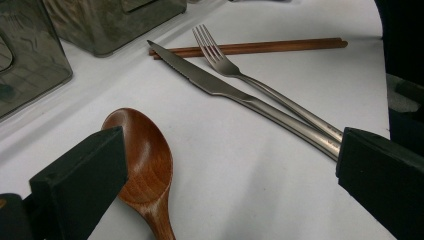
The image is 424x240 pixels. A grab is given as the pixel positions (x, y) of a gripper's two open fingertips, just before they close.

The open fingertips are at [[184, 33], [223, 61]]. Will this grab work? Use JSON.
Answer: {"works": false, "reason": "slips"}

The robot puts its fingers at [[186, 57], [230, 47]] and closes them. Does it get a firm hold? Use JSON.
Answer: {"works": true}

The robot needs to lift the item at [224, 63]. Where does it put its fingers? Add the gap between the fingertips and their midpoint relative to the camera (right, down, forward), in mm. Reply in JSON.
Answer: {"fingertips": [[191, 57], [224, 47]], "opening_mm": 42, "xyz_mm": [-4, -72, 230]}

